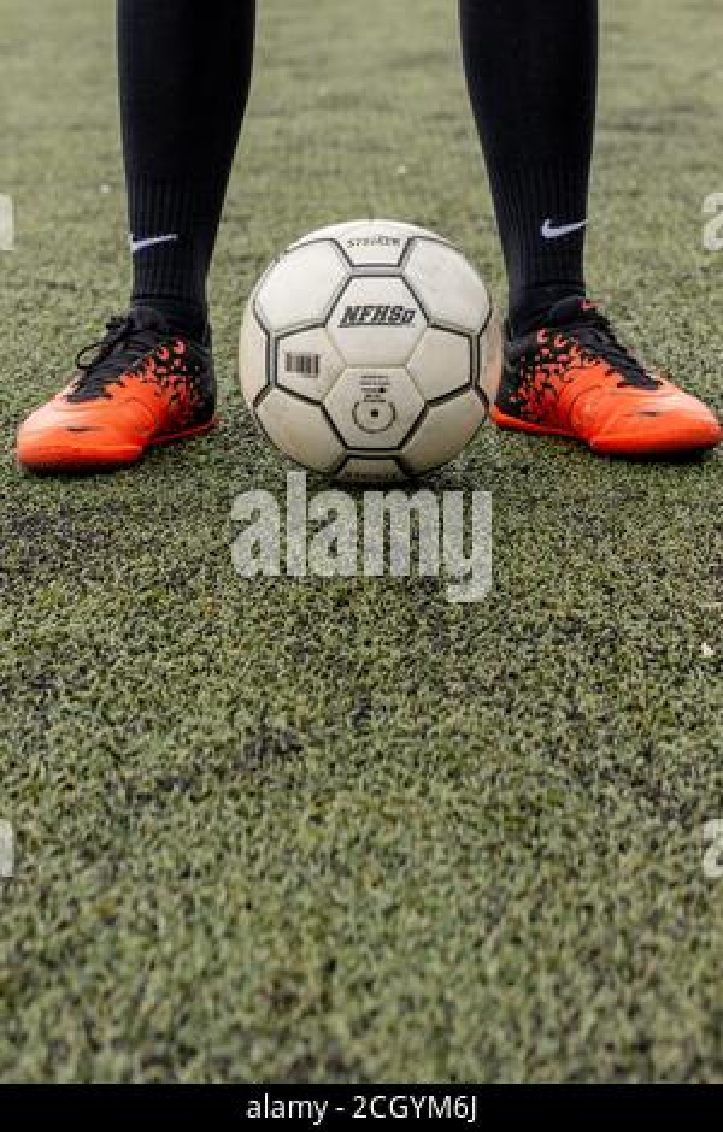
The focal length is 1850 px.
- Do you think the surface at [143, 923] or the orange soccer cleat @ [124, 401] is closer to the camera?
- the surface at [143, 923]
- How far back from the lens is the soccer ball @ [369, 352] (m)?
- 1.51 m
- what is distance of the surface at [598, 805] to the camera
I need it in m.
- 1.22 m
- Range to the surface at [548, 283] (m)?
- 1.72 m
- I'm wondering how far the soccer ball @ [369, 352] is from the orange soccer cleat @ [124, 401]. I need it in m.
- 0.26 m
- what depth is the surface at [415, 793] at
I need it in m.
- 1.23 m
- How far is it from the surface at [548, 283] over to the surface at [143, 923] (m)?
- 0.81 m
